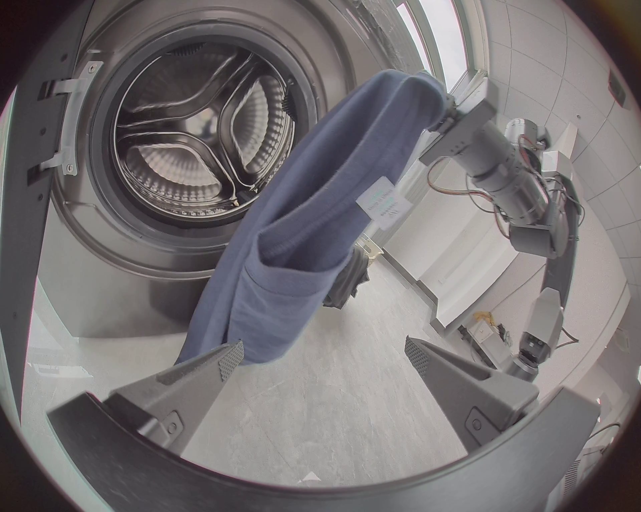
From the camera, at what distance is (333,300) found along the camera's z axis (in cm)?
63.0

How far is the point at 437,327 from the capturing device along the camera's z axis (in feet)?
4.470

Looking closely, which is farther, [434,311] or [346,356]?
[434,311]

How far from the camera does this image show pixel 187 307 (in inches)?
12.61

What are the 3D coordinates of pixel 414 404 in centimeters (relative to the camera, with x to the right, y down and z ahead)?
(44.6, 70.3, 59.2)

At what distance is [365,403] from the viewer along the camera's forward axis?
502 millimetres

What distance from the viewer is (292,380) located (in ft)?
1.504

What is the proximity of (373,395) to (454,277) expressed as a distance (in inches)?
80.90

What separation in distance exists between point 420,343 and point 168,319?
1.546ft

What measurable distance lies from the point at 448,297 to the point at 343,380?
5.793 ft

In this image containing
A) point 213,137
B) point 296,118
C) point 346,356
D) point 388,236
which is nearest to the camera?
point 296,118

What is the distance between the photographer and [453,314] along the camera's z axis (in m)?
1.300

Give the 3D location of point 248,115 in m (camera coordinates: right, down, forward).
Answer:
(-0.193, -0.381, 0.369)

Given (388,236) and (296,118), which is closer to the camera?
(296,118)

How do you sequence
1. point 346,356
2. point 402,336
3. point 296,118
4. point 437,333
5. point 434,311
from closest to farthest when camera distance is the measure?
1. point 296,118
2. point 346,356
3. point 402,336
4. point 437,333
5. point 434,311

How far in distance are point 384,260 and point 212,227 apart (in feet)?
7.554

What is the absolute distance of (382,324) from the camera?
3.337ft

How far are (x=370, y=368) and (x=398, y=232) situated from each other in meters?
1.978

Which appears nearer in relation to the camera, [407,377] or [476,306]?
[407,377]

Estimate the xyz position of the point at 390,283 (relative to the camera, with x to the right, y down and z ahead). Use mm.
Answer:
(733, 293, 1722)

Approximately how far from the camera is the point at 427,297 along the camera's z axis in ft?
7.137

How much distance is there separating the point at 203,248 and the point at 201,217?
0.077m

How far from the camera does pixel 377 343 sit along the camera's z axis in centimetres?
83.4
